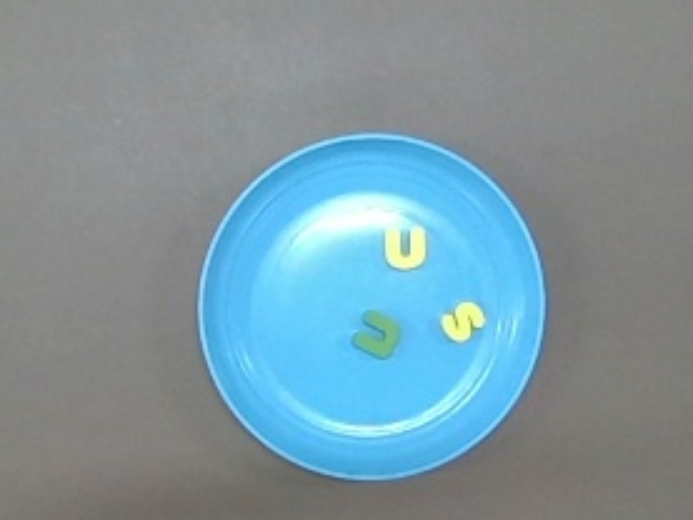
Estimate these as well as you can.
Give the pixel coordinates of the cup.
not in this picture

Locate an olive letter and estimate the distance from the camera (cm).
column 376, row 331, 57 cm

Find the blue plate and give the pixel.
column 296, row 376

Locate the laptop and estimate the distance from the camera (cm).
not in view

